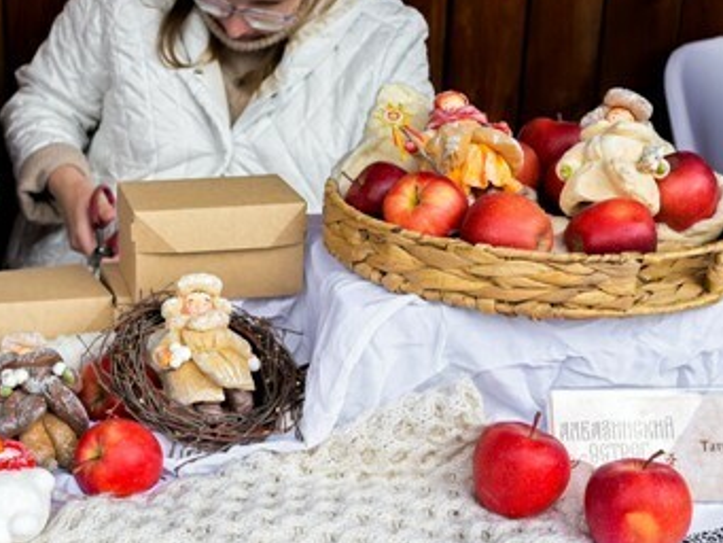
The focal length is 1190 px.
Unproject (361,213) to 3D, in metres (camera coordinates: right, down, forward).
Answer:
(0.00, -0.06, 1.27)

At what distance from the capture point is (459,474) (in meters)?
1.18

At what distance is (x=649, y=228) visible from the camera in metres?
1.20

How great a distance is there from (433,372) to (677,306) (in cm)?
24

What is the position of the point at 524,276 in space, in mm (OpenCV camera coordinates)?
(146, 4, 1160)

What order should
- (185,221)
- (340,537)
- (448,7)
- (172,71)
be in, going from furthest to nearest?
(448,7) > (172,71) > (185,221) > (340,537)

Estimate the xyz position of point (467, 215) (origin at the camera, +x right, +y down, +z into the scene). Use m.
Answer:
(0.10, -0.06, 1.22)

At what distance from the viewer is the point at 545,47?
2779mm

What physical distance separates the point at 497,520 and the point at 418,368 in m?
0.19

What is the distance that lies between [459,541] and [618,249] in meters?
0.32

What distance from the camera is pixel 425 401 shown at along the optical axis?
1.22 meters

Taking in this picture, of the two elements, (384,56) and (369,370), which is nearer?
(369,370)

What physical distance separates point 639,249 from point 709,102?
1.54m

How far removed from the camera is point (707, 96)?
2634 millimetres

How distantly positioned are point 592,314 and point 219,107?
962 mm

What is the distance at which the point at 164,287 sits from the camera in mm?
1300

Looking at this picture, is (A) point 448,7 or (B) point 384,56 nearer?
(B) point 384,56

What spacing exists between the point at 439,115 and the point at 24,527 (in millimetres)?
647

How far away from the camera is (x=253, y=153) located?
1991mm

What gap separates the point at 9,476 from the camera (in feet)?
3.32

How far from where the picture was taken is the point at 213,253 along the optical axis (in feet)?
4.31

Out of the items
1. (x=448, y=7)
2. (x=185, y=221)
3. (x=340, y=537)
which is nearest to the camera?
(x=340, y=537)

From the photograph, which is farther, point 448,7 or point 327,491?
point 448,7
